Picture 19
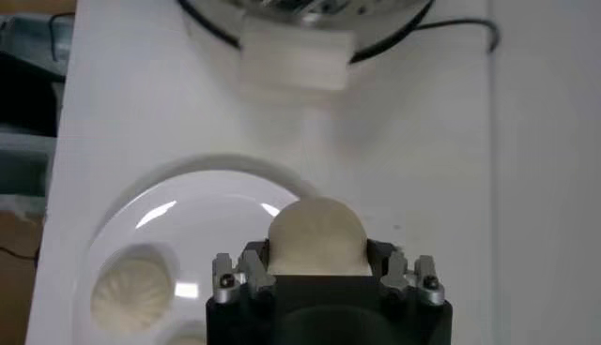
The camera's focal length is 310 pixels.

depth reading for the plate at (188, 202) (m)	0.380
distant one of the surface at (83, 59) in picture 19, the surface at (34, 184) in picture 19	surface at (34, 184) in picture 19
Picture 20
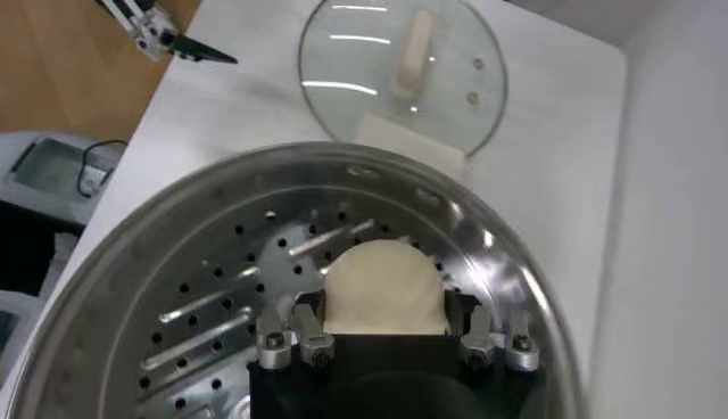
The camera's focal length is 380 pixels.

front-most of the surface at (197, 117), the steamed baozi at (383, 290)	steamed baozi at (383, 290)
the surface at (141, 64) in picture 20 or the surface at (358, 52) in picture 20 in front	surface at (358, 52) in picture 20
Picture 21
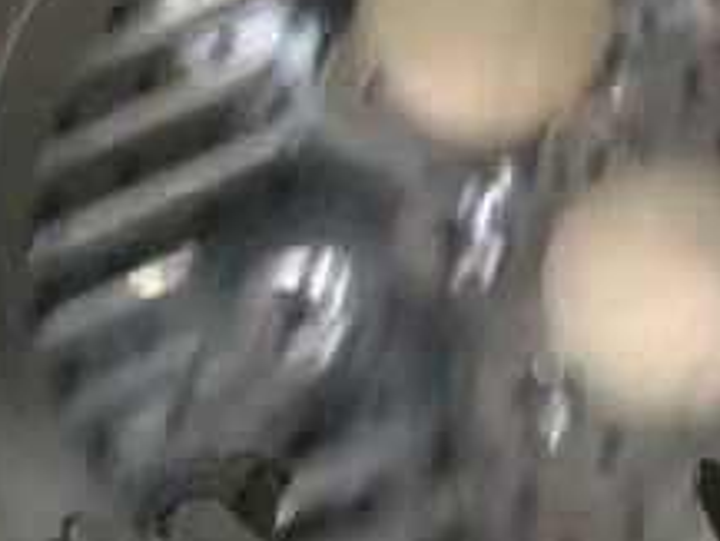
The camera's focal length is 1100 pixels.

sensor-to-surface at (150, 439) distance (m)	0.316
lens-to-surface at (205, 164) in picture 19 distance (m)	0.404
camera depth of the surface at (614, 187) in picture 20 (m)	0.513
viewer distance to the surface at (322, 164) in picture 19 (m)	0.426
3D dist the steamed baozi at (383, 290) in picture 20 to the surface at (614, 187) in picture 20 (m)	0.443
